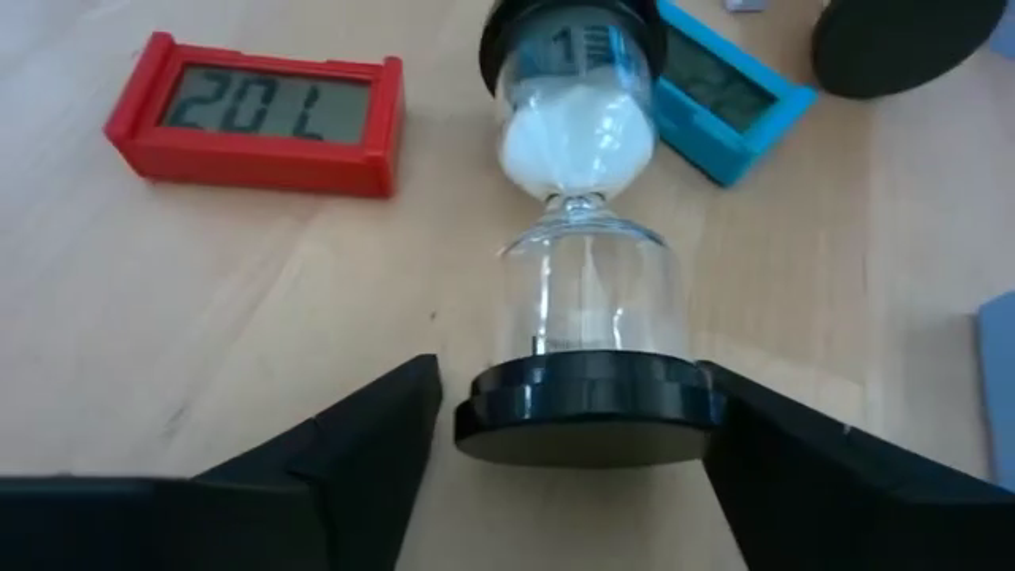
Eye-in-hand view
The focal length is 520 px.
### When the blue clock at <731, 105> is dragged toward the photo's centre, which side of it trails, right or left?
right

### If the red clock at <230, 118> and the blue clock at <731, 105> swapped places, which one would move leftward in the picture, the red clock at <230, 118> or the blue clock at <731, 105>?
the blue clock

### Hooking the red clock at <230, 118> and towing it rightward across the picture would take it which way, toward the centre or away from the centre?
toward the centre

